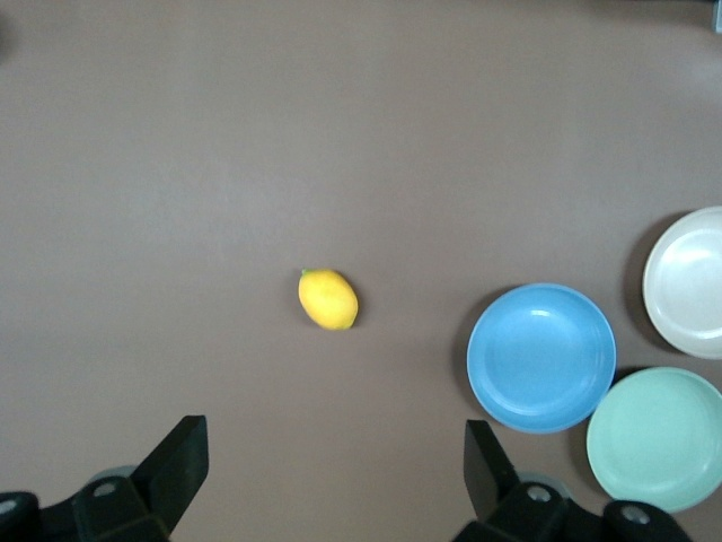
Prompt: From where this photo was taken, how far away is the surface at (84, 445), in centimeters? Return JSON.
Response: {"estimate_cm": 60.8}

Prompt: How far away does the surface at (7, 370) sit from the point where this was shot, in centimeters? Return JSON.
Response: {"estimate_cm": 60.2}

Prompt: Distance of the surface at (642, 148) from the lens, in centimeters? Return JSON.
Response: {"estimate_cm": 58.2}

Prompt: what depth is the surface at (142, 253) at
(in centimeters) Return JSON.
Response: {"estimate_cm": 59.2}

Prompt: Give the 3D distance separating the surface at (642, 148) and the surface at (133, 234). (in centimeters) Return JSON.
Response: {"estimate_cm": 69.6}

